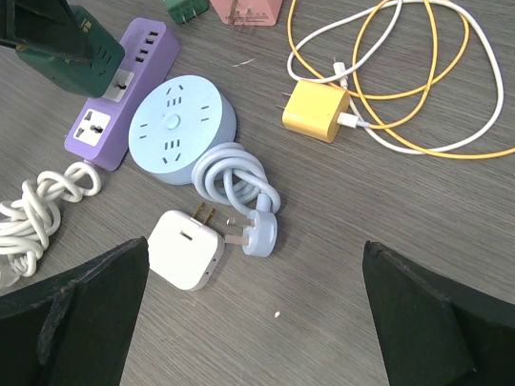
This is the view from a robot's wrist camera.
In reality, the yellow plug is 43 mm wide.
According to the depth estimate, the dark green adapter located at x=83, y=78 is 319 mm from the camera.
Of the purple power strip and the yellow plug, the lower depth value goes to the yellow plug.
